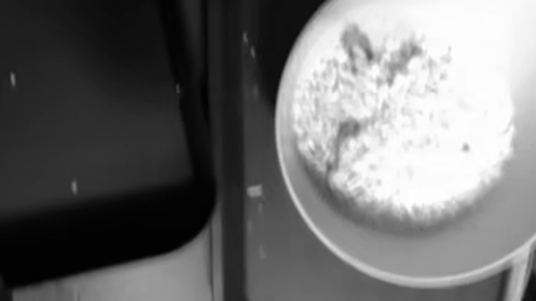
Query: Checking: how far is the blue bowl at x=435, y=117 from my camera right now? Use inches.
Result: ~9.4 in
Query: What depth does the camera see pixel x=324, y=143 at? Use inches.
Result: ~9.3 in
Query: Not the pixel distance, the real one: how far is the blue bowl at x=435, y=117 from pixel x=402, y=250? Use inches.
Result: ~2.2 in
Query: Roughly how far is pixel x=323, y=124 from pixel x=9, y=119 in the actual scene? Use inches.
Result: ~5.1 in
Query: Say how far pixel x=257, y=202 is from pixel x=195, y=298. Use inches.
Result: ~2.0 in
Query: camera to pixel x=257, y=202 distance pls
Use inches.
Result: ~9.7 in
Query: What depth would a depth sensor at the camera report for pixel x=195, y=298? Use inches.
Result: ~10.0 in
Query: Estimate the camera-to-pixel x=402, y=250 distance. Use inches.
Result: ~9.2 in
